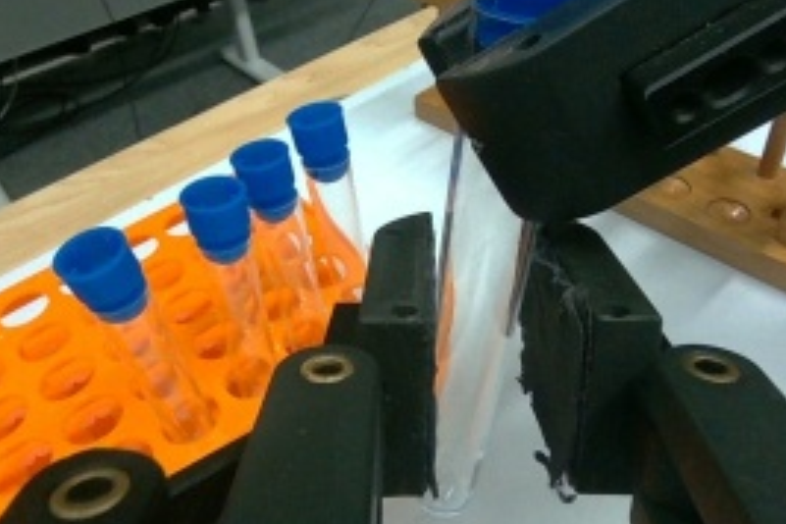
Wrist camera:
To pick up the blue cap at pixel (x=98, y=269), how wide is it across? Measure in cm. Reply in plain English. Around 1.5 centimetres, I'd say.
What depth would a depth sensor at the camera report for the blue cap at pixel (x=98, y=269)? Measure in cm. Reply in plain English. It's 14.0 centimetres away.
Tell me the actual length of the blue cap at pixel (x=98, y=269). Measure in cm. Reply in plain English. around 2.2 centimetres
